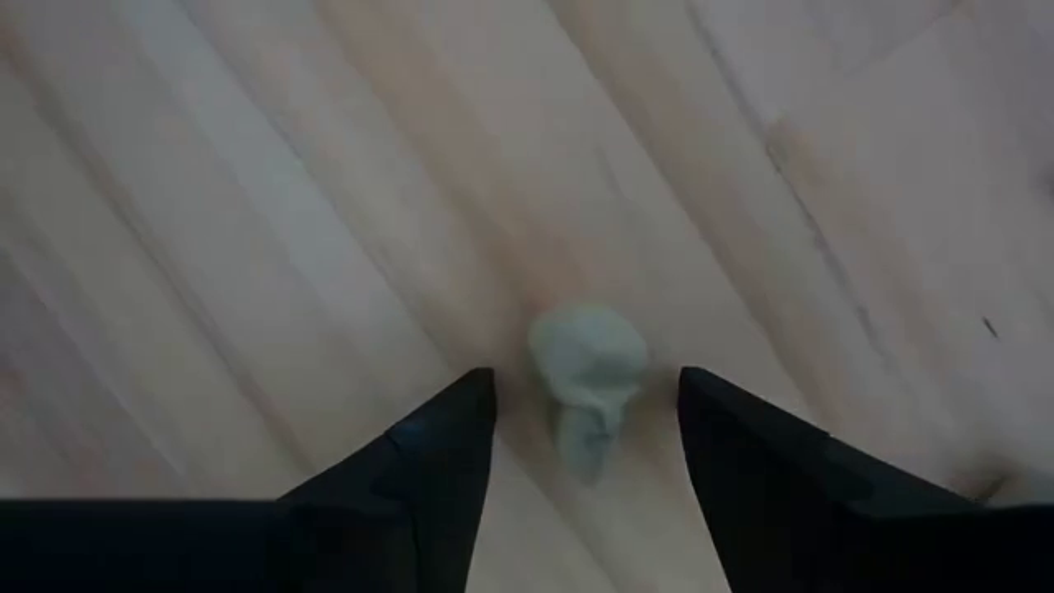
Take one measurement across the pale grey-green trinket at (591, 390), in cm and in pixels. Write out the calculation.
Actual size ~ 1.9 cm
Endpoints: (555, 401), (645, 375)
Apparent size = sqrt((645 - 555)**2 + (401 - 375)**2) = 94 px
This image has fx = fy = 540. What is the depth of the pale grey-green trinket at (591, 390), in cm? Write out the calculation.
Distance = focal length * actual size / apparent size = 540 * 1.9 / 94 = 10.9 cm
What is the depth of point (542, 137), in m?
0.105
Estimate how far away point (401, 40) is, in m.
0.103
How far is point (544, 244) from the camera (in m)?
0.107
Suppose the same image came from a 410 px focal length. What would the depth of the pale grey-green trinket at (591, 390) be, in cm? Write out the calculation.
Distance = focal length * actual size / apparent size = 410 * 1.9 / 94 = 8.3 cm
